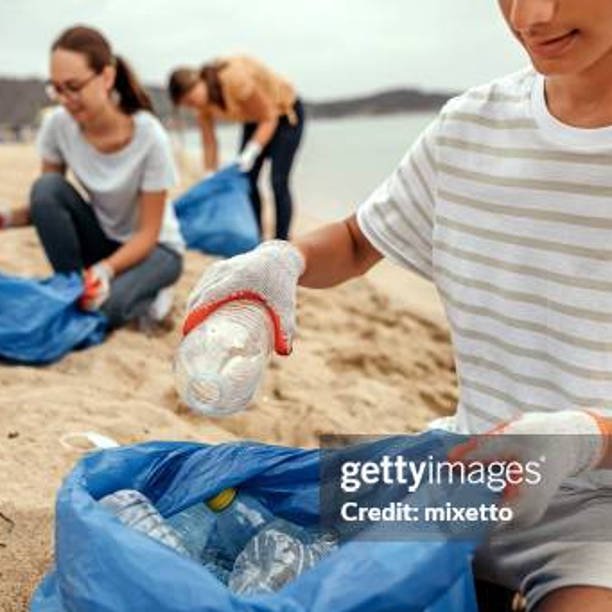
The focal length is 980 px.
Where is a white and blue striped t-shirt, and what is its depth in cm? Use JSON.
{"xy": [591, 243], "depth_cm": 123.8}
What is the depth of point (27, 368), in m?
2.400
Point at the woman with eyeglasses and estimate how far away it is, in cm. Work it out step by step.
Location: (110, 180)
Edge pixels: (78, 26), (124, 323)
Size in the image = √((124 - 78)² + (323 - 26)²) = 301 px
Real size ≈ 86.7 cm
Depth = focal length · real size / size in the image = 980 · 86.7 / 301 = 282.3 cm
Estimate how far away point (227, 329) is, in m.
1.271
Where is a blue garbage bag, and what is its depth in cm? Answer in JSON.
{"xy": [8, 313], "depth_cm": 250.5}
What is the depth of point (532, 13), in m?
1.119
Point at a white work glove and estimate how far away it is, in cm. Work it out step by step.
Location: (542, 449)
Edge pixels: (449, 458), (605, 433)
Size in the image = √((605 - 449)² + (458 - 433)²) = 158 px
Real size ≈ 18.0 cm
Depth = focal length · real size / size in the image = 980 · 18.0 / 158 = 111.6 cm
